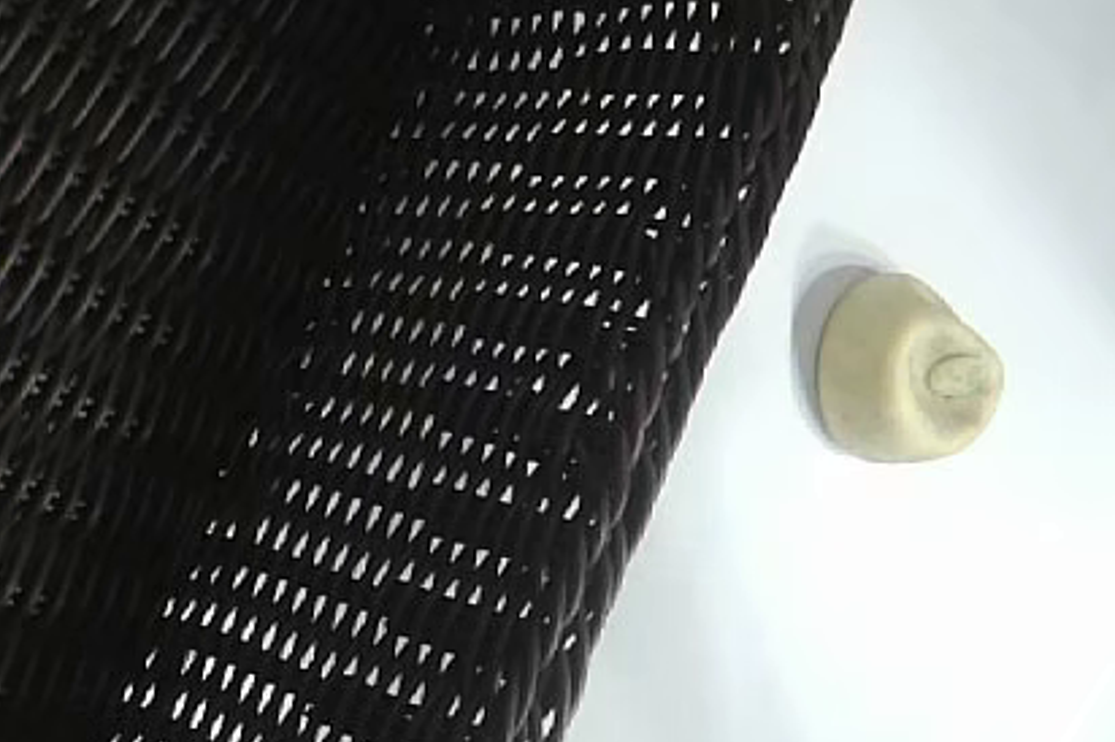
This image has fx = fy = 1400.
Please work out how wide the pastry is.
0.058 m.
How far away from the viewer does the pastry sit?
0.422 m.
